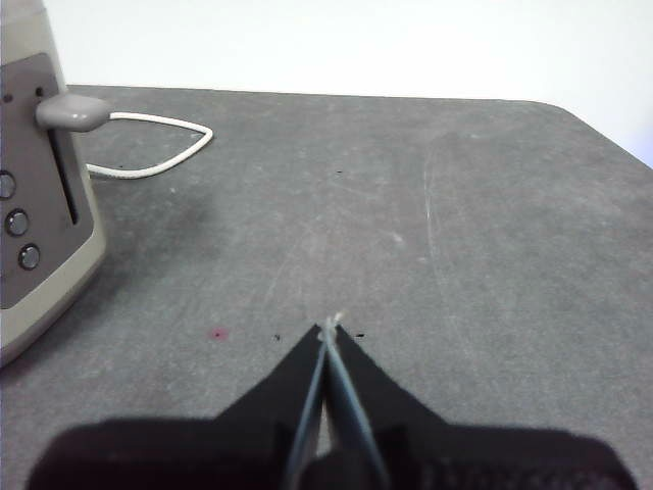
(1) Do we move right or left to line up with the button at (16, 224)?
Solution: Going by the photo, left.
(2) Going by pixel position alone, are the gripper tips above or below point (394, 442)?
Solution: In the image, the gripper tips are above point (394, 442).
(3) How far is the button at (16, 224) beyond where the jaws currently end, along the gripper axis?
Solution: About 10.5 cm.
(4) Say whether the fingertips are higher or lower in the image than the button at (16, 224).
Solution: The fingertips are lower in the image.
